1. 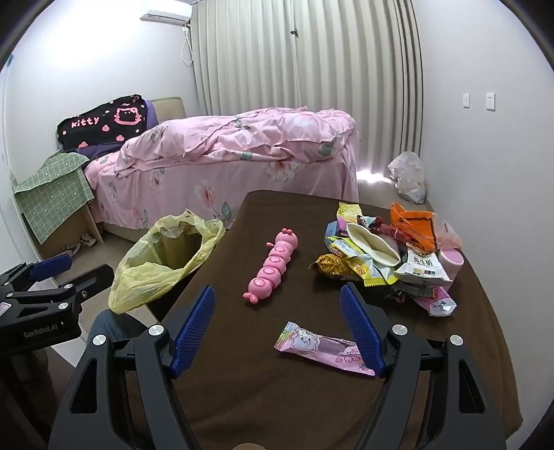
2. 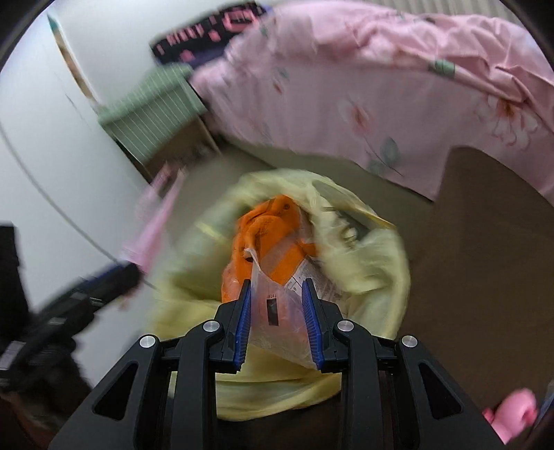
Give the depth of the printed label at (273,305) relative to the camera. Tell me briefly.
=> Approximately 4.7 inches.
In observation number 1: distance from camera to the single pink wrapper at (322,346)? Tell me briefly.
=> 7.8 inches or so.
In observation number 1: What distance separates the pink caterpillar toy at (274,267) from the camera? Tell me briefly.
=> Approximately 11.8 inches.
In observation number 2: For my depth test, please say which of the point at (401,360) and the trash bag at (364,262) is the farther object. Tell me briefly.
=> The trash bag at (364,262) is further away.
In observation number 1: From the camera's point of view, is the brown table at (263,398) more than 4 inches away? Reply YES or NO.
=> YES
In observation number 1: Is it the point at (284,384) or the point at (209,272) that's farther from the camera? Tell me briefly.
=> The point at (209,272) is further away.
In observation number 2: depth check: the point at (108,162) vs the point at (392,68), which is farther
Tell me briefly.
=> Looks like the point at (108,162).
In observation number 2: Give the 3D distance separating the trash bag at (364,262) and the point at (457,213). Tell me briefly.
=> ~4.3 inches
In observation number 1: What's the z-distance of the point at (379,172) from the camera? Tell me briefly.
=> Roughly 83.2 inches.
